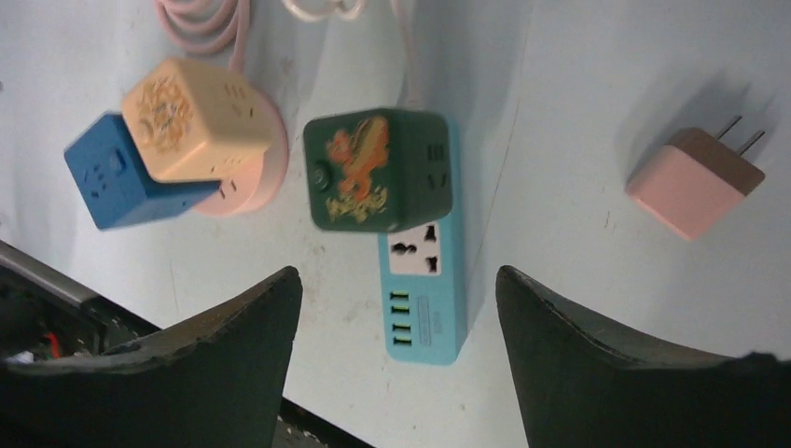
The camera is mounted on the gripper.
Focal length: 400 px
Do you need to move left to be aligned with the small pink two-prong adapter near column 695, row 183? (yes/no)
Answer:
no
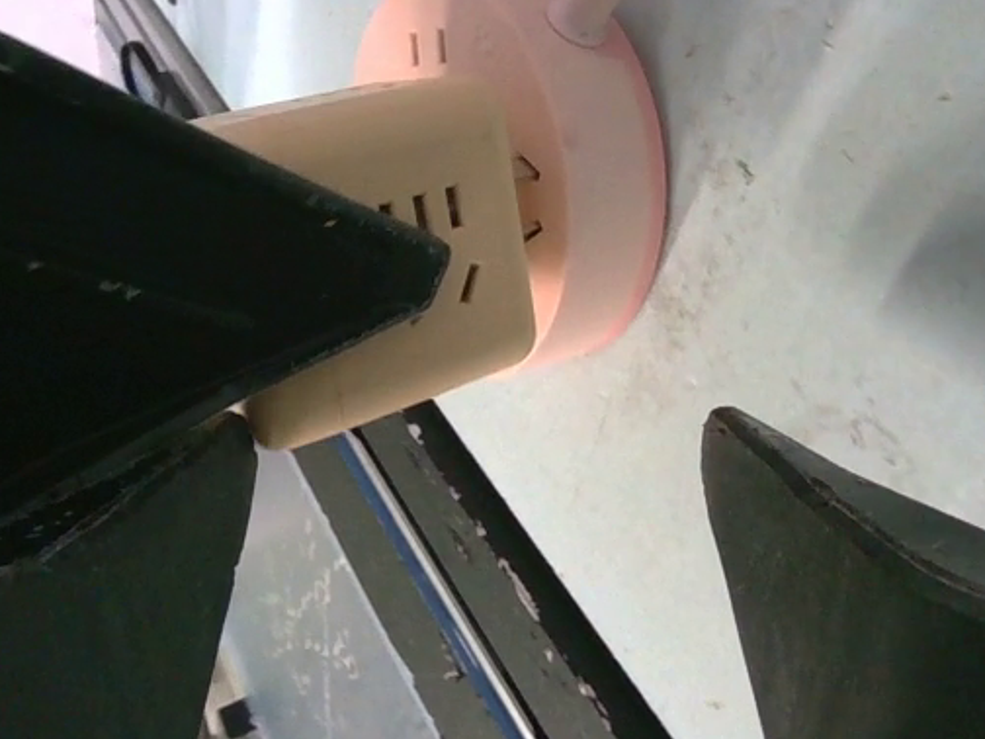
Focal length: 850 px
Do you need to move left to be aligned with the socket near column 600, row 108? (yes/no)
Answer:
no
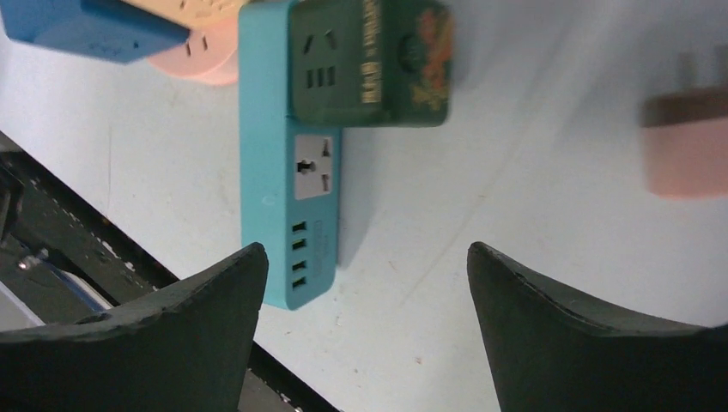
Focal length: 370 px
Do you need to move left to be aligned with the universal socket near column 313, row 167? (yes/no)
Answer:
yes
